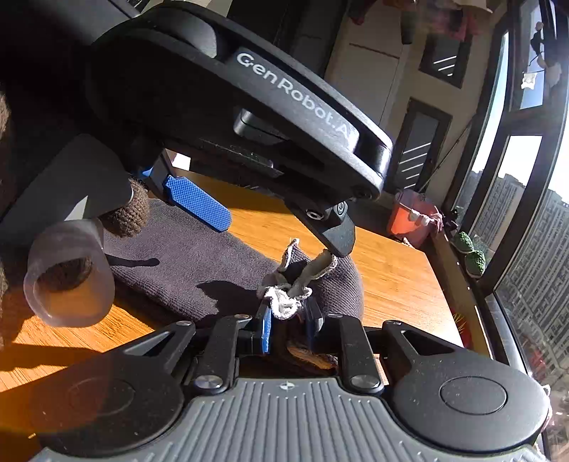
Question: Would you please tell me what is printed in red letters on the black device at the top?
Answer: The lettering is actually white rather than red, and it reads "GenRobot.AI".

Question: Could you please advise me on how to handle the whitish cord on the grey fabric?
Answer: Pinch it gently and avoid snagging the fabric.

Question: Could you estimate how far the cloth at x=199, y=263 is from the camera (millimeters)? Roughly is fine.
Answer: 215

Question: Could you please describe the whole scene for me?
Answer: A dark grey cloth, with a whitish cord tied around one part of it, lies on a sunlit wooden surface. Black gripper parts fill the foreground, and another black device reaches in from above. Tall windows on the right look out on high-rise buildings.

